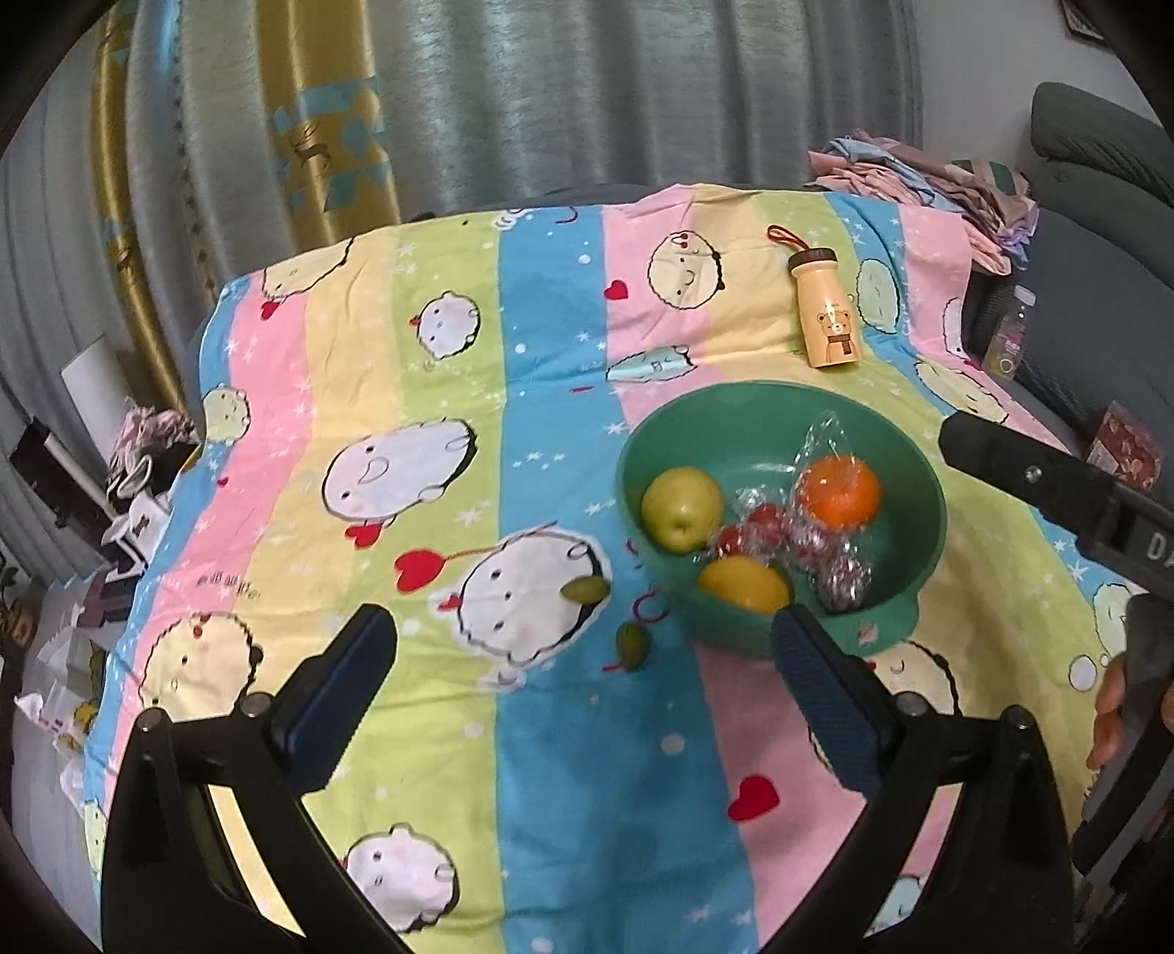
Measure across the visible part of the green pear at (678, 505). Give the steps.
Actual size ~ 5.2 cm
Edges: (650, 483), (713, 534)
Apparent size = sqrt((713 - 650)**2 + (534 - 483)**2) = 81 px
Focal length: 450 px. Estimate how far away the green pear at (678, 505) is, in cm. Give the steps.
Distance = focal length * actual size / apparent size = 450 * 5.2 / 81 = 28.9 cm
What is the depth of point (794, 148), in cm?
77.9
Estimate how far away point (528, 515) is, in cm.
34.7
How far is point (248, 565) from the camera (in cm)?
32.3
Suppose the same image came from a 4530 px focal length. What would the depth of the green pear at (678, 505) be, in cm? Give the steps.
Distance = focal length * actual size / apparent size = 4530 * 5.2 / 81 = 290.8 cm
